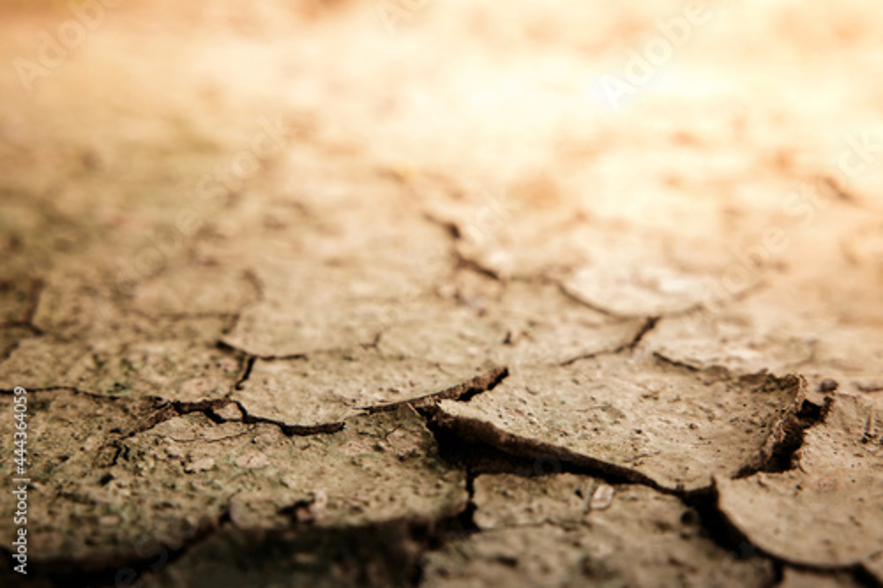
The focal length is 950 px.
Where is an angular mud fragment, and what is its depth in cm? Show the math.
Position in the image: (629, 419)
Opposite edges: (438, 415), (777, 422)
Span in pixels = sqrt((777 - 438)^2 + (422 - 415)^2) = 339 px
Physical span ≈ 9.5 cm
Distance = focal length * physical span / span in pixels = 950 * 9.5 / 339 = 26.6 cm
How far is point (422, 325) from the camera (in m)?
0.32
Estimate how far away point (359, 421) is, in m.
0.27
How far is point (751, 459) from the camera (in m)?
0.25
